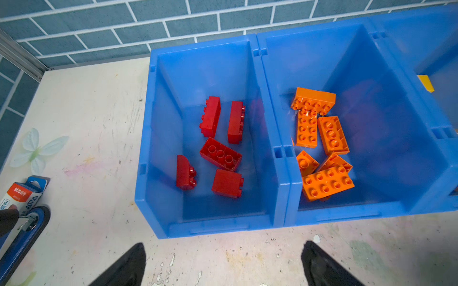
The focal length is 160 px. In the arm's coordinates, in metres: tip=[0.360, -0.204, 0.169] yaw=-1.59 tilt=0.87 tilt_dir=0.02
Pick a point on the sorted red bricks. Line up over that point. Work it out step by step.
Sorted red bricks: at (220, 153)
Where the gripper would land: (229, 233)
Error right in the image ≈ -0.012 m
Error up in the image ≈ 0.111 m
Image right, in the arm's axes = (cos(yaw), sin(yaw)) = (cos(-1.59), sin(-1.59)) = (-0.019, -1.000)
Image up, in the arm's axes = (-sin(yaw), cos(yaw)) = (1.000, -0.019)
Move = error right * image right + error up * image up = -0.012 * (-0.019, -1.000) + 0.111 * (1.000, -0.019) = (0.111, 0.010) m
Target = tip + move = (0.360, -0.204) + (0.111, 0.010) = (0.471, -0.194) m
Distance to move = sqrt(0.111^2 + 0.010^2) = 0.111 m
Lined up before the move (within 0.02 m)? 0.111 >= 0.02, so no
